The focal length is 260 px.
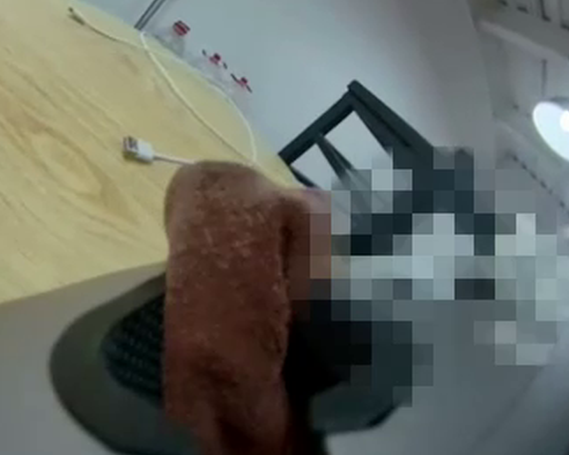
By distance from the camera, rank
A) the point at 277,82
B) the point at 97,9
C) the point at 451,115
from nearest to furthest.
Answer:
the point at 97,9
the point at 277,82
the point at 451,115

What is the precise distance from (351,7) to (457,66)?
1.266 meters

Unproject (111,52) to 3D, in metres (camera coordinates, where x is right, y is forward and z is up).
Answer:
(-0.183, 0.200, 0.177)

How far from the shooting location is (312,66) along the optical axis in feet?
5.379

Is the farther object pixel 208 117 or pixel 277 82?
pixel 277 82

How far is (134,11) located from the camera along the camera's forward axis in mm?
1006

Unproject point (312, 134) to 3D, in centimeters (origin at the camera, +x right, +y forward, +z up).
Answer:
(10.2, 86.0, 30.0)

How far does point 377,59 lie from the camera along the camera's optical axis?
1.732 m

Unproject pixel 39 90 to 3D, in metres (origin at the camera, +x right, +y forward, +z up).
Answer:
(-0.161, 0.112, 0.077)

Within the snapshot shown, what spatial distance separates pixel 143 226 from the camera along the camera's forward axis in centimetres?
15.3

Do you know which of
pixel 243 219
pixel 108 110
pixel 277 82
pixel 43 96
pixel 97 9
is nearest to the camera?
pixel 243 219

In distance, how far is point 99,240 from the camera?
12.3cm

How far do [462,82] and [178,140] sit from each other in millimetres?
2887

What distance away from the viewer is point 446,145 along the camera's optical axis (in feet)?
8.991

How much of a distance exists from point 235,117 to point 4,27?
349 mm

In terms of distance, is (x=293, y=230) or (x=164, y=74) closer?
(x=293, y=230)

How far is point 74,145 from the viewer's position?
127 mm

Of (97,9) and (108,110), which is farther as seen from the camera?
(97,9)

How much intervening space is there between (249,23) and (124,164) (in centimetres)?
164.1

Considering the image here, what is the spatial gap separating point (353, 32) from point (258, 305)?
2.022 meters

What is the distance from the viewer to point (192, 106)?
296 mm

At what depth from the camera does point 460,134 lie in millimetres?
2690

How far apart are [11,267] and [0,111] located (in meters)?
0.090
